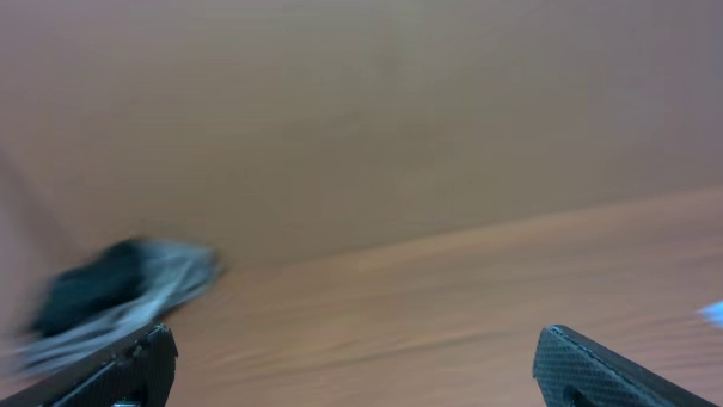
The camera depth at the point at (464, 332) is 41.1 centimeters.
The estimated depth of the point at (405, 62) from the camera is 56.0 centimeters.
The real-world distance between the point at (405, 62) and the point at (328, 16) is approximately 13.1 centimeters.
The nearer to the camera, of the point at (714, 26) and the point at (201, 330), is the point at (714, 26).
In the real scene, the point at (488, 269) and the point at (464, 332) are separated by 12.1 centimeters, point to point.
